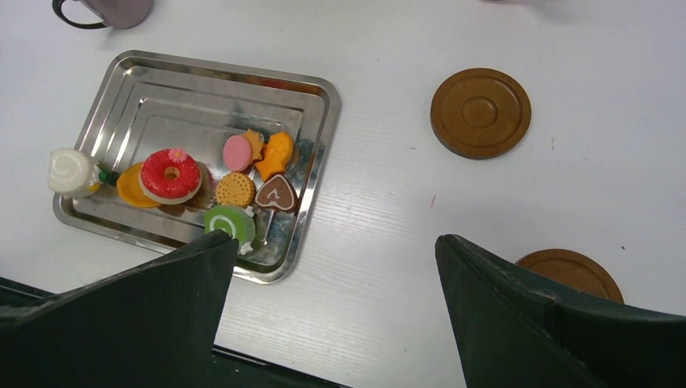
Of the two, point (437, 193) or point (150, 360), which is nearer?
point (150, 360)

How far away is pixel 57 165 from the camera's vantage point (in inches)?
17.08

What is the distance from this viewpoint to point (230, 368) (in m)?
0.386

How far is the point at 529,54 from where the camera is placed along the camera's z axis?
1.344 feet

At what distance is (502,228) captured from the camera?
0.371 meters

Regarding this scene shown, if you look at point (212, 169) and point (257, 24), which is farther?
point (257, 24)

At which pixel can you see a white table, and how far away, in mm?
(388,48), 442 mm

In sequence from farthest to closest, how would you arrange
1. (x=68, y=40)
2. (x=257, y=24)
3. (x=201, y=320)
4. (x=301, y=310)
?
(x=68, y=40), (x=257, y=24), (x=301, y=310), (x=201, y=320)

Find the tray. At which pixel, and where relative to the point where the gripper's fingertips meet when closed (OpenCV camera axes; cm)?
(121,88), offset (-31.2, -16.8, 34.9)

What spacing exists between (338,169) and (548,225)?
0.771 ft

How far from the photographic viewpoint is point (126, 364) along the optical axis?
0.075m

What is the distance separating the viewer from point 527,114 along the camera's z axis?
0.383 metres

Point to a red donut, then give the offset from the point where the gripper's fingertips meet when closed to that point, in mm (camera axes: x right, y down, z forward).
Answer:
[170,175], offset (-203, -38, 270)

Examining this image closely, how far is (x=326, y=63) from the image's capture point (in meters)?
0.452

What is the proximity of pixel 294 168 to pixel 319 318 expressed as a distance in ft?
0.576

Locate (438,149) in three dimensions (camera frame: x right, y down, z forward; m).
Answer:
(0.114, -0.049, 0.402)

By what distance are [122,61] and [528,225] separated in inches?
22.61

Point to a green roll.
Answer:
[228,222]

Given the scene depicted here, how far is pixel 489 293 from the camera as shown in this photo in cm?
9.9

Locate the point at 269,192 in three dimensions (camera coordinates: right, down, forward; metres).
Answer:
(-0.083, 0.000, 0.412)

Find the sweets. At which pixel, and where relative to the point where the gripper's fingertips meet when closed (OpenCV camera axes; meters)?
(235,188), offset (-0.123, -0.023, 0.269)

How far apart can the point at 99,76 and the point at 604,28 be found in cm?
67.3
